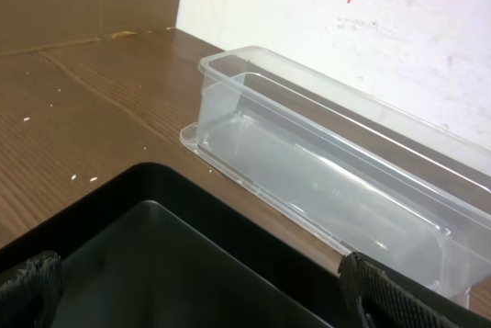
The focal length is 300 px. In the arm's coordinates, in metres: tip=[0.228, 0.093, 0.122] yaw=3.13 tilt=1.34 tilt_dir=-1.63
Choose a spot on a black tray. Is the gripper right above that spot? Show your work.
Black tray: at (174, 264)
Going straight down, the gripper lands: below the picture
Error right in the picture: about 0.007 m
Error up in the picture: about 0.080 m
Picture right, in the arm's axes = (cos(yaw), sin(yaw)) = (cos(3.13), sin(3.13)) = (-1.000, 0.012)
Picture up, in the arm's axes = (-sin(yaw), cos(yaw)) = (-0.012, -1.000)
Move = error right * picture right + error up * picture up = 0.007 * (-1.000, 0.012) + 0.080 * (-0.012, -1.000) = (-0.008, -0.080) m
Target = tip + move = (0.228, 0.093) + (-0.008, -0.080) = (0.220, 0.013) m
Distance to move = sqrt((-0.008)^2 + (-0.080)^2) = 0.080 m
Lined up (within 0.02 m)? 0.080 >= 0.02, so no
